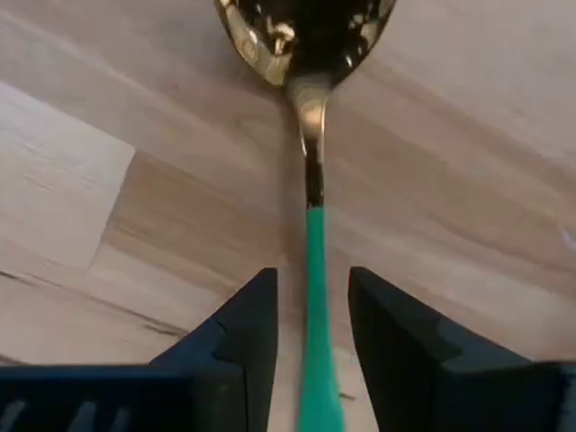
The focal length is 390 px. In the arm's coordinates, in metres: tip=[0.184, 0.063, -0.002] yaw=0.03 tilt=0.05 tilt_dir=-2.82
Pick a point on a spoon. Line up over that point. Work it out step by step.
Spoon: pixel (307, 143)
Where the gripper would land: (317, 262)
Error right in the picture ≈ -0.004 m
Error up in the picture ≈ 0.036 m
Picture right, in the arm's axes = (cos(yaw), sin(yaw)) = (cos(0.03), sin(0.03)) = (1.000, 0.030)
Picture up, in the arm's axes = (-sin(yaw), cos(yaw)) = (-0.030, 1.000)
Move = error right × picture right + error up × picture up = -0.004 × (1.000, 0.030) + 0.036 × (-0.030, 1.000) = (-0.005, 0.036) m
Goal = tip + move = (0.184, 0.063) + (-0.005, 0.036) = (0.179, 0.099) m
Length of the move = √((-0.005)² + 0.036²) = 0.036 m
Lined up before the move (within 0.02 m)? 0.036 ≥ 0.02, so no
